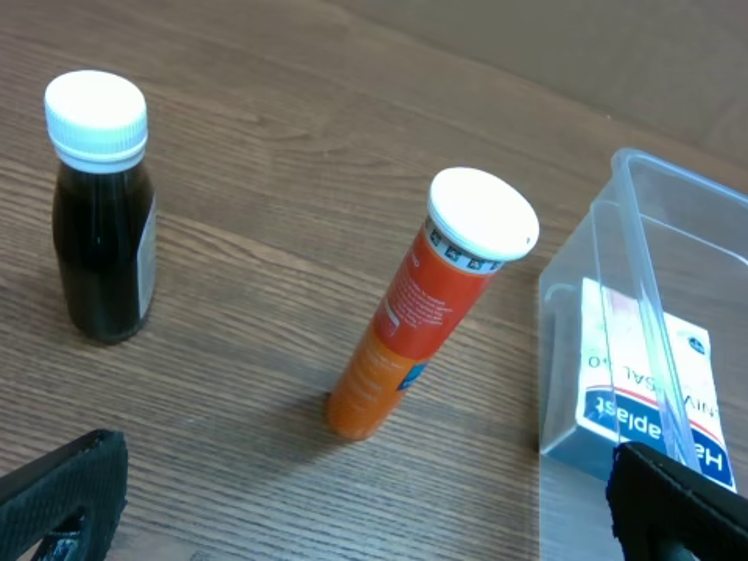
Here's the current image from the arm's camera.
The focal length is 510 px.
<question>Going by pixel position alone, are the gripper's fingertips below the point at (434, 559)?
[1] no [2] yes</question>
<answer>[1] no</answer>
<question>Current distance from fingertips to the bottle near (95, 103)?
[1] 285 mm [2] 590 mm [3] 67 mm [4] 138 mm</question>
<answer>[4] 138 mm</answer>
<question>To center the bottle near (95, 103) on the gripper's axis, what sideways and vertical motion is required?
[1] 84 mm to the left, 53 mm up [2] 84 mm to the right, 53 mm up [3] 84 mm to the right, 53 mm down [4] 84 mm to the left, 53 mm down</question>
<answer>[1] 84 mm to the left, 53 mm up</answer>
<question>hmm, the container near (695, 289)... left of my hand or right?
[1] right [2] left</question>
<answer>[1] right</answer>
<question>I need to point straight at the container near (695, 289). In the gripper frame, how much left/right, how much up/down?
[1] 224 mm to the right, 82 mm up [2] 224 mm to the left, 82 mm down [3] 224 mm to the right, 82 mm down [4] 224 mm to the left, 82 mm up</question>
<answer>[3] 224 mm to the right, 82 mm down</answer>
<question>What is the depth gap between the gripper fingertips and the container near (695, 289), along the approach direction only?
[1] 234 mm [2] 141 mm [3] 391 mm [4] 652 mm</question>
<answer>[1] 234 mm</answer>
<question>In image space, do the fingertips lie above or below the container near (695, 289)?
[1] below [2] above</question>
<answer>[1] below</answer>
